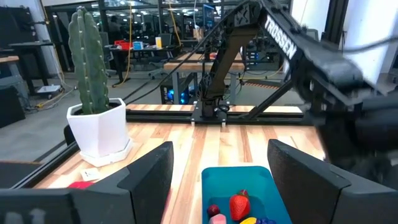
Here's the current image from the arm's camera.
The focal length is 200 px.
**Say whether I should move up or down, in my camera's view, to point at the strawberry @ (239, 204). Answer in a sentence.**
To line up on the strawberry @ (239, 204), the camera view shows the gripper should go down.

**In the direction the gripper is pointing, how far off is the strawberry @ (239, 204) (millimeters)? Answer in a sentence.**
The along-axis distance from the fingertips to the strawberry @ (239, 204) works out to 181 mm.

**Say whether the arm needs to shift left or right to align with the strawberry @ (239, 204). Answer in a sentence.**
To center on the strawberry @ (239, 204), the arm must translate right.

